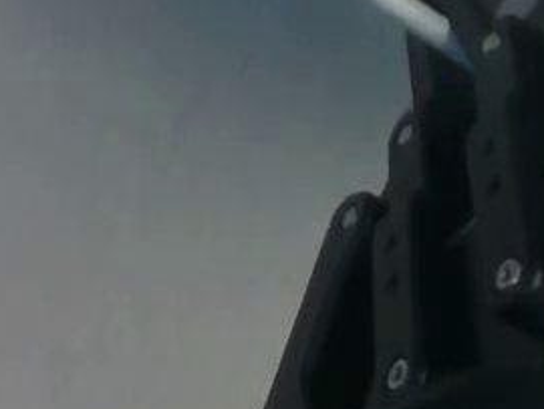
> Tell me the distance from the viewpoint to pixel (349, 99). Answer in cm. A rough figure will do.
53 cm.
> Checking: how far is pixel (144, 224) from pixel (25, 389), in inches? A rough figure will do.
4 in.
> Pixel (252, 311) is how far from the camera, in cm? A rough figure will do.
54 cm.
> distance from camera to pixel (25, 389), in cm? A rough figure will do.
54 cm.
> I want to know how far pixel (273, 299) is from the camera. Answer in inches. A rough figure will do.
21 in.
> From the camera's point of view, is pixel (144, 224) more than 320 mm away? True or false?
True.
